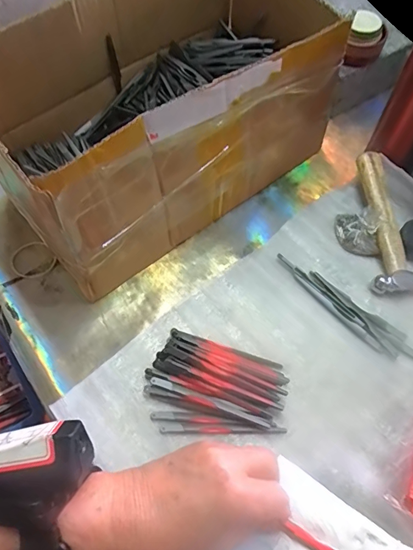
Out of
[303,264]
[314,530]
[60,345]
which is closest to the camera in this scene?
[314,530]

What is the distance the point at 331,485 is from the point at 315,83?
0.349 meters

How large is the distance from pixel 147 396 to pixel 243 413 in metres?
0.083

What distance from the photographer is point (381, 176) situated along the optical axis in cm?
45.1

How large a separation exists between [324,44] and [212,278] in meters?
0.223

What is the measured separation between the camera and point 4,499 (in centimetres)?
20.9

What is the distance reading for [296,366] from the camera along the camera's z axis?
0.375 meters

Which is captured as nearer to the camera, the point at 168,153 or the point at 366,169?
the point at 168,153

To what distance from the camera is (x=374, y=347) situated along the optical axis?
15.02 inches

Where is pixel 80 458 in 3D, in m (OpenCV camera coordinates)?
(-0.067, 0.098, 0.217)

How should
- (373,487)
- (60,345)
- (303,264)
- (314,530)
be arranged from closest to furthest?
(314,530) → (373,487) → (60,345) → (303,264)

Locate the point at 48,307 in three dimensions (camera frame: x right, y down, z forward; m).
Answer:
(-0.151, 0.032, 0.397)

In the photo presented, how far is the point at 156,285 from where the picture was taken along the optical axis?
41.3cm

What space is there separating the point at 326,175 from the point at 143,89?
22.2cm

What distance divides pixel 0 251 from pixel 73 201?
165 millimetres

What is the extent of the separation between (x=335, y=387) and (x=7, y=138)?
39.4 centimetres

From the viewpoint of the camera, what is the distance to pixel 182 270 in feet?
1.378

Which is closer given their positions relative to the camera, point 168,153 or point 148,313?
point 168,153

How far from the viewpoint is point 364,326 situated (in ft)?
1.279

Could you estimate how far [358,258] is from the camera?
0.432 metres

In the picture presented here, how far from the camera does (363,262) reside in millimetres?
431

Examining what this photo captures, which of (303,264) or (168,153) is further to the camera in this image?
(303,264)

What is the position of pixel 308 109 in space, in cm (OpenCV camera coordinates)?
(9.8, -16.0, 42.5)
